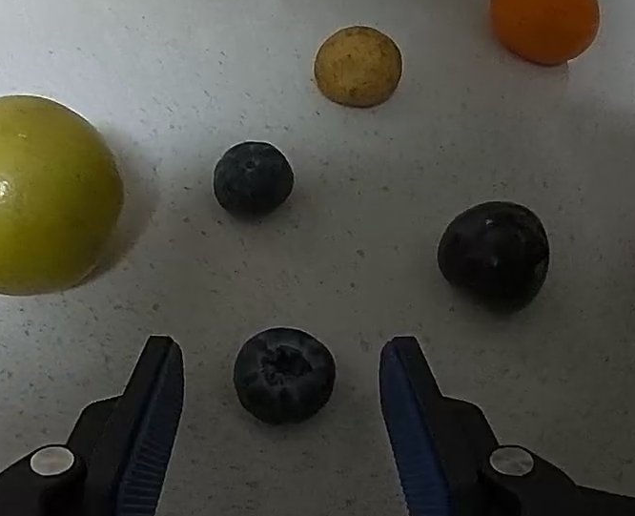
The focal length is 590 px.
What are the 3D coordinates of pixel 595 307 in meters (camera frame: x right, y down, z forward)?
(0.081, 0.016, 0.157)

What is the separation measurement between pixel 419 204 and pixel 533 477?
0.108m

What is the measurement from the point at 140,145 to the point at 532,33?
0.146 meters

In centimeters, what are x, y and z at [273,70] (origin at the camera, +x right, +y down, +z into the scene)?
(-1.5, -6.5, 19.5)

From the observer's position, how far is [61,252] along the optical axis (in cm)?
12.0

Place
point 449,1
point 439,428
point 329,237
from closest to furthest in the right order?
point 439,428 < point 329,237 < point 449,1

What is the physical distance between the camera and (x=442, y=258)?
15.0 cm

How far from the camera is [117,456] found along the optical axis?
0.251 feet

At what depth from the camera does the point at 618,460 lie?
133mm

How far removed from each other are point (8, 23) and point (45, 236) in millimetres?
141

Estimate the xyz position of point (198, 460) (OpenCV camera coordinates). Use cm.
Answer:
(-2.6, 4.6, 12.6)

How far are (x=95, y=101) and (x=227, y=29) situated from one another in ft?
0.192

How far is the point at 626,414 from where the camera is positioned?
5.51 inches

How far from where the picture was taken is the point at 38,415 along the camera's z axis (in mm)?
126

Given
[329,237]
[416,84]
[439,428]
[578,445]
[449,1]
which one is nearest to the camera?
[439,428]

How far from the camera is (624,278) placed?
163 mm

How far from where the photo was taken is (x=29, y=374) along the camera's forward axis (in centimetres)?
13.0

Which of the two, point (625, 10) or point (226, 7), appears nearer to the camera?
point (226, 7)

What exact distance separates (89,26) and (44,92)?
39mm

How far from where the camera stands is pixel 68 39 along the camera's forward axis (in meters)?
0.197

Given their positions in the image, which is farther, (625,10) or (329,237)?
(625,10)

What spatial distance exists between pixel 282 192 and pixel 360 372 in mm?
53
